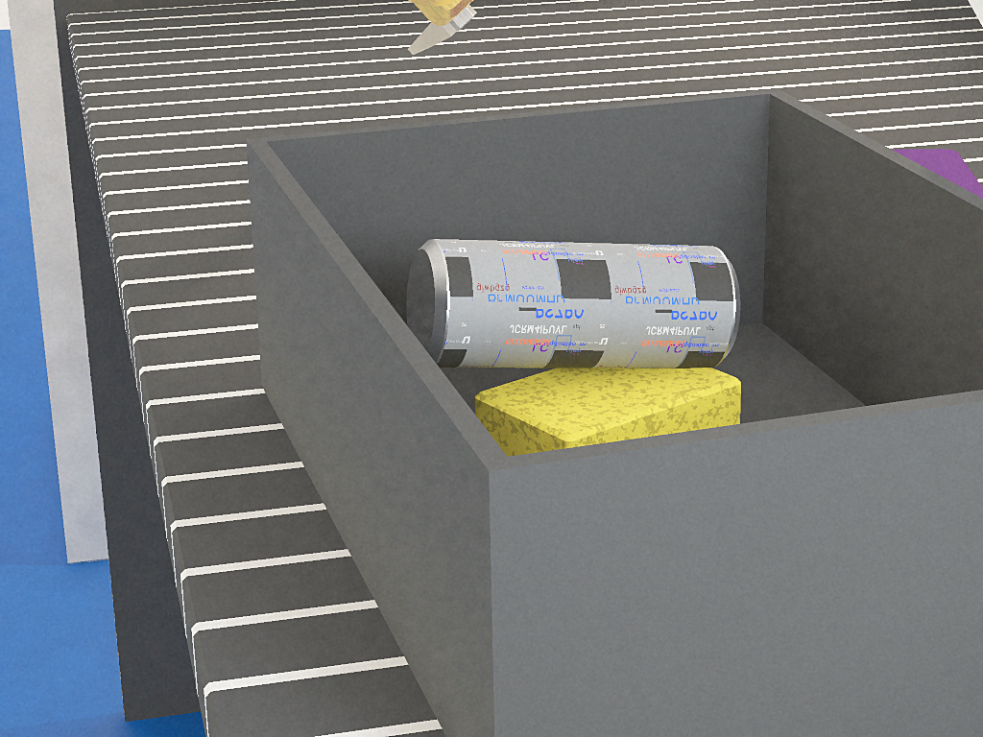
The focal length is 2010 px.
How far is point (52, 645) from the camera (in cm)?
218.3
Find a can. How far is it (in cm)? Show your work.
Pixel: (572, 304)
Endpoints: (406, 302), (739, 305)
Size in pixels = sqrt((739 - 406)^2 + (305 - 302)^2) = 333 px
True size: about 14.0 cm
Distance = focal length * true size / size in pixels = 2010 * 14.0 / 333 = 84.5 cm
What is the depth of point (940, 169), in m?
1.265
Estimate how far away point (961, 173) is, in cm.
125.6
